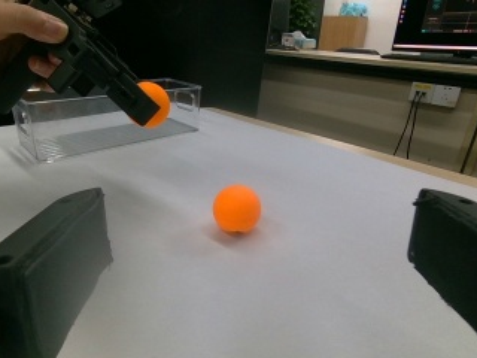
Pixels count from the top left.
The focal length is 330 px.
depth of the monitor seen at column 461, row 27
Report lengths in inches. About 56.1 in
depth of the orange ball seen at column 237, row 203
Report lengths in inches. About 9.8 in
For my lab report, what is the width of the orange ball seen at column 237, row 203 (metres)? About 0.036 m
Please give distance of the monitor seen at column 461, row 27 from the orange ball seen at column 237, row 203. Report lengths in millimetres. About 1707 mm
